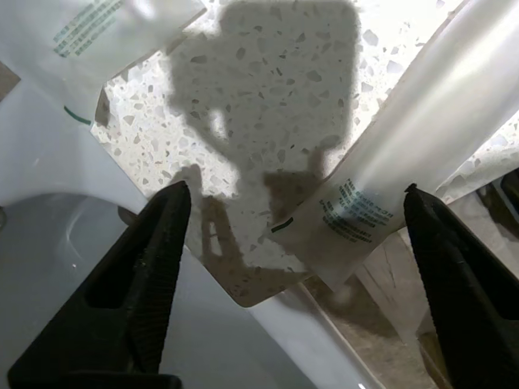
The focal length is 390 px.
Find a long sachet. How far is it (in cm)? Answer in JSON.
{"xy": [419, 117], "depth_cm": 12.3}
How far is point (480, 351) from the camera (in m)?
0.076
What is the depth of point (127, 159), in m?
0.152
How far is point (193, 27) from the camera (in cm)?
12.9
